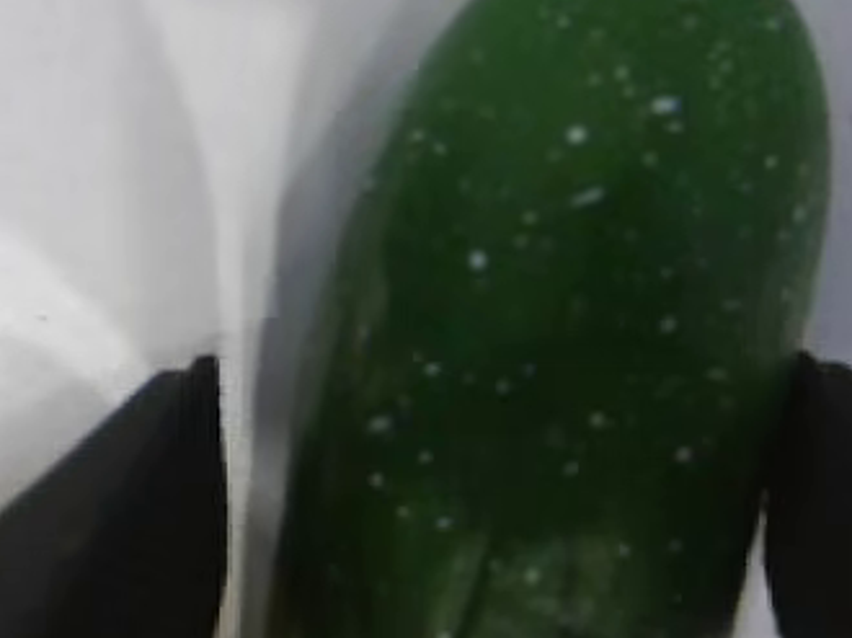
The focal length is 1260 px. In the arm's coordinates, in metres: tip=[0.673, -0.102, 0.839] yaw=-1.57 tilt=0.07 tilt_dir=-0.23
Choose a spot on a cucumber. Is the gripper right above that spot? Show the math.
Cucumber: at (553, 419)
Where the gripper would land: (494, 453)
Offset right in the image ≈ 0.004 m
Offset up in the image ≈ 0.016 m
Image right, in the arm's axes = (cos(yaw), sin(yaw)) = (cos(-1.57), sin(-1.57)) = (0.001, -1.000)
Image up, in the arm's axes = (-sin(yaw), cos(yaw)) = (1.000, 0.001)
Move = offset right × image right + offset up × image up = 0.004 × (0.001, -1.000) + 0.016 × (1.000, 0.001) = (0.016, -0.004) m
Goal = tip + move = (0.673, -0.102) + (0.016, -0.004) = (0.689, -0.106) m
Length of the move = √(0.016² + (-0.004)²) = 0.016 m
Lined up (within 0.02 m)? 0.016 < 0.02, so yes
